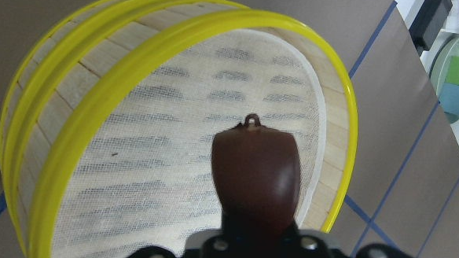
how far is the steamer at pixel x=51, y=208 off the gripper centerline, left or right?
Just about 89 millimeters to the left.
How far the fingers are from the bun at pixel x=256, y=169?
Approximately 35 millimeters.
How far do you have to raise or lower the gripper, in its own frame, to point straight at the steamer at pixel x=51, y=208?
Nudge it 3 millimeters up.
